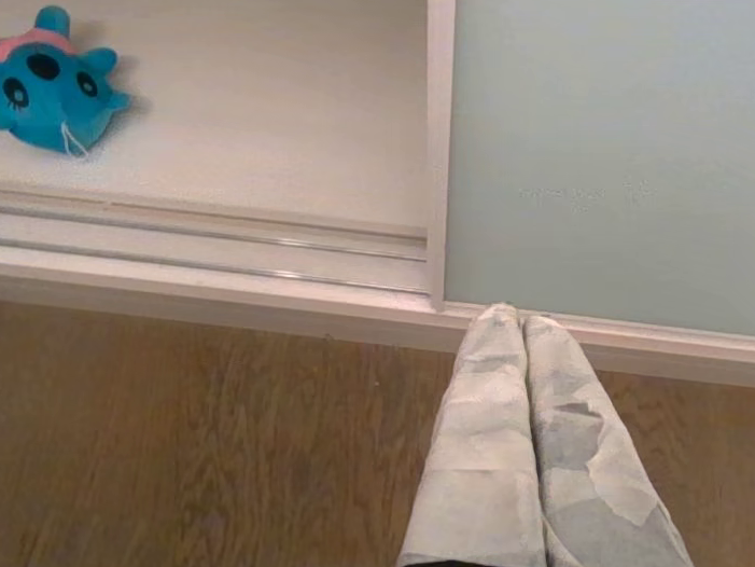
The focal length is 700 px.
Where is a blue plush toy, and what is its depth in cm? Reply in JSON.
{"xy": [55, 101], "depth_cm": 72.2}
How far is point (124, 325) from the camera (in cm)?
78.6
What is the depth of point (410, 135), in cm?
80.0
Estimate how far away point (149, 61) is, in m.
0.84
